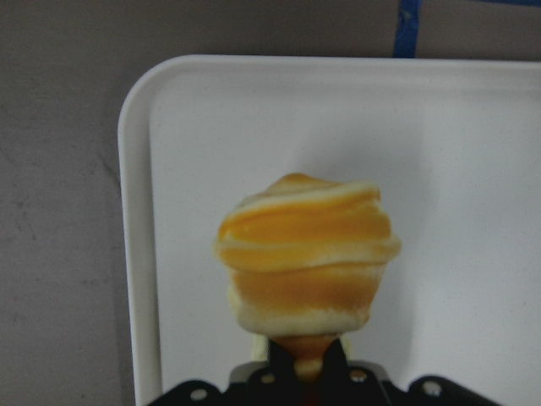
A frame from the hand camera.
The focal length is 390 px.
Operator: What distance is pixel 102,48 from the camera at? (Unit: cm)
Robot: 17.2 centimetres from the camera.
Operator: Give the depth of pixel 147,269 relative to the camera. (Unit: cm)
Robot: Close to 18.8 centimetres.
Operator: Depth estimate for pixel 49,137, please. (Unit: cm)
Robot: It's roughly 17.9 centimetres from the lens.
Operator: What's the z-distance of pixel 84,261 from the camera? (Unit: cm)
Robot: It's 19.2 centimetres away.
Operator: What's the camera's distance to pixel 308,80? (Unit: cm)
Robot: Estimated at 17.3 centimetres.
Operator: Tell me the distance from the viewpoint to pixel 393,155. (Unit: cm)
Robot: Pixel 393,155 sits about 18.3 centimetres away.
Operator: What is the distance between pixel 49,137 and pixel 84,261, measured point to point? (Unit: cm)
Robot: My estimate is 6.1 centimetres.
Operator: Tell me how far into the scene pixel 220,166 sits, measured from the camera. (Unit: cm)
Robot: The depth is 18.2 centimetres.
